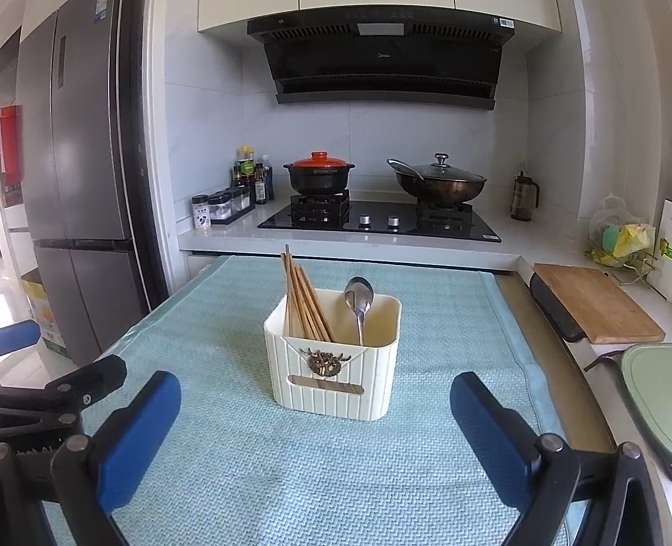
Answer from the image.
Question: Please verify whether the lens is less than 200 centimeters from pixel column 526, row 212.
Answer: Yes

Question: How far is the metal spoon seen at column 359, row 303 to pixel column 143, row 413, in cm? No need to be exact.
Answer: Roughly 38 centimeters

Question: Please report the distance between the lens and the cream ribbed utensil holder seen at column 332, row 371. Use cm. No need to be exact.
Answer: Roughly 37 centimeters

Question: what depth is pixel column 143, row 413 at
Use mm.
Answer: Roughly 84 millimeters

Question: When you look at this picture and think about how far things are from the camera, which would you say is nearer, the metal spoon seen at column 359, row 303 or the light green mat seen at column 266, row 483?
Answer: The light green mat

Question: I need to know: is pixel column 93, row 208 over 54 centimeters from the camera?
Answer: Yes

